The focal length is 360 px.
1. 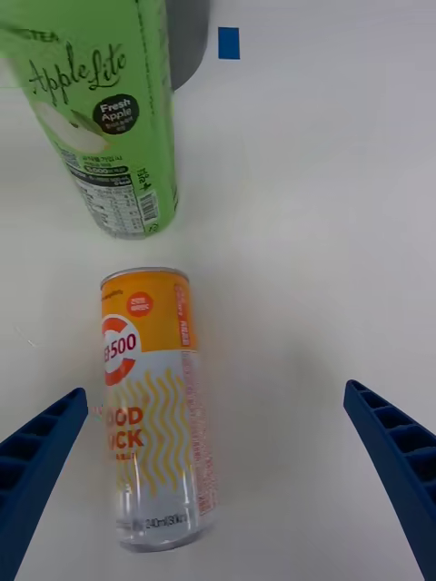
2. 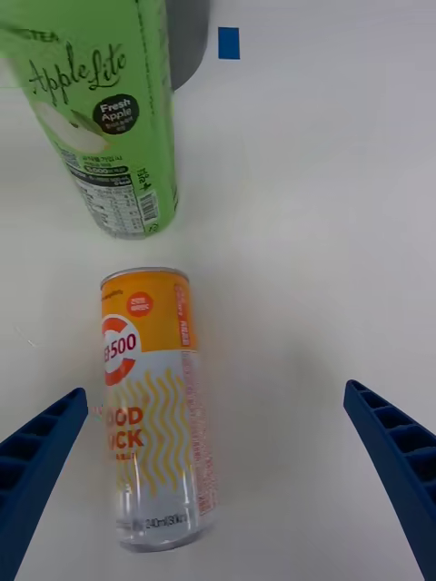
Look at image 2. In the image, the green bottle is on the left.
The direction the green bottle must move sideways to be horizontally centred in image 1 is right.
